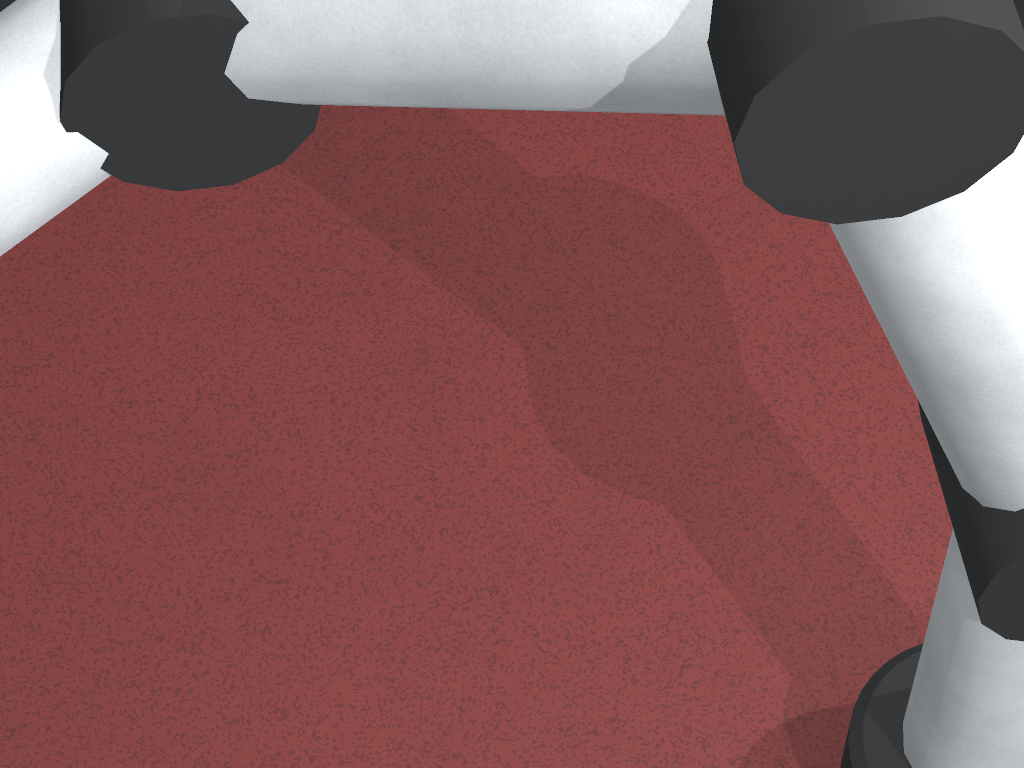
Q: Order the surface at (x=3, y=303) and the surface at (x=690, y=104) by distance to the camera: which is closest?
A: The surface at (x=690, y=104)
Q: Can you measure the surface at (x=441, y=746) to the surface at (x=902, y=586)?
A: 16.3 cm
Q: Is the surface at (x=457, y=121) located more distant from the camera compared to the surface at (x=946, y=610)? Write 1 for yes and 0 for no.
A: 1
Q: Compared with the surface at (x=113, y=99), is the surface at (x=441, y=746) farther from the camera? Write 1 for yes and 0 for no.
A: 1
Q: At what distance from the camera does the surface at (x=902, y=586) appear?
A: 84.9 cm
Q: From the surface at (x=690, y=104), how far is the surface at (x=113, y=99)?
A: 13.4 cm
